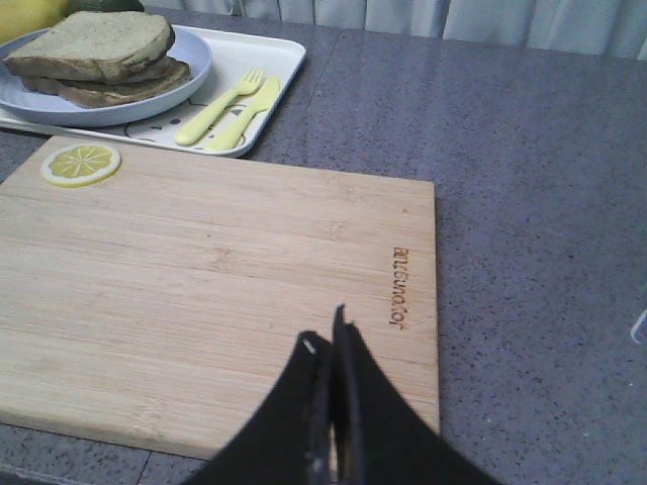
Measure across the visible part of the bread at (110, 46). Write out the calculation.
Actual size ≈ 14.6 cm
Edges: (20, 46), (170, 46)
Apparent size = 170 − 20 = 150 px
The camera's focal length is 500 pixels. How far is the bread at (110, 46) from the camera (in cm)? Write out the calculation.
Distance from the camera = focal length × actual size / apparent size = 500 × 14.6 / 150 = 48.7 cm
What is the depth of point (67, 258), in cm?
32.9
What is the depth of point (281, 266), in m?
0.33
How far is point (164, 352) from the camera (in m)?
0.28
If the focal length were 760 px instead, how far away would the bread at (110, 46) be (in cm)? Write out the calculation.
Distance from the camera = focal length × actual size / apparent size = 760 × 14.6 / 150 = 74.0 cm
